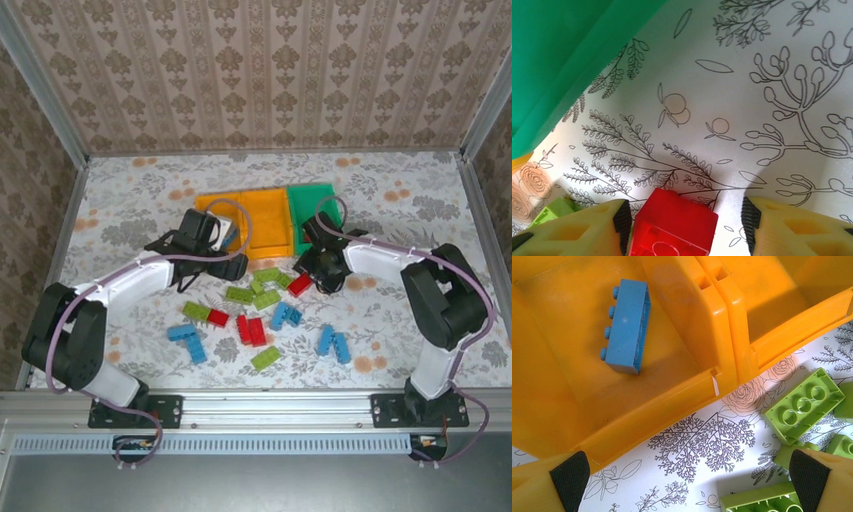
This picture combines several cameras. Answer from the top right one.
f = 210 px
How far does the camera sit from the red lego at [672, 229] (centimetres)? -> approx. 8.2 centimetres
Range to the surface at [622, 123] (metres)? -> approx. 0.097 metres
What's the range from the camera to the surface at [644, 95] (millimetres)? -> approx. 88 millimetres
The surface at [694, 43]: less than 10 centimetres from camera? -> yes
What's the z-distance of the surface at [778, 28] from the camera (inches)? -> approx. 2.5 inches
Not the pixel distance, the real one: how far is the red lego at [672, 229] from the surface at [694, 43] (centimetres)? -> approx. 7.1 centimetres
